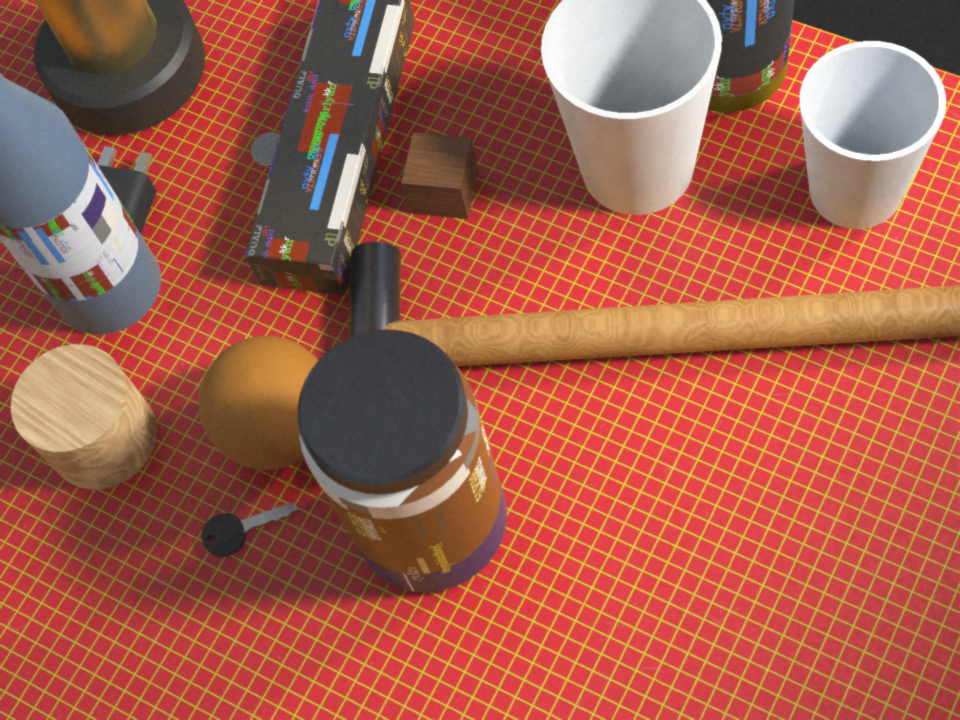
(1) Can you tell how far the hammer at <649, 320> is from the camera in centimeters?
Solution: ~78.8 cm
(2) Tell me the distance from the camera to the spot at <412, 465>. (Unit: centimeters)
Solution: ~63.9 cm
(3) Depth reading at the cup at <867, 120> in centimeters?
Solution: ~81.8 cm
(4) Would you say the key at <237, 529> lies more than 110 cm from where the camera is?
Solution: no
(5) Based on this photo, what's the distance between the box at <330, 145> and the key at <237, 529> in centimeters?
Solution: ~21.1 cm
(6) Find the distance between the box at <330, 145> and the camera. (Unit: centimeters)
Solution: ~84.4 cm
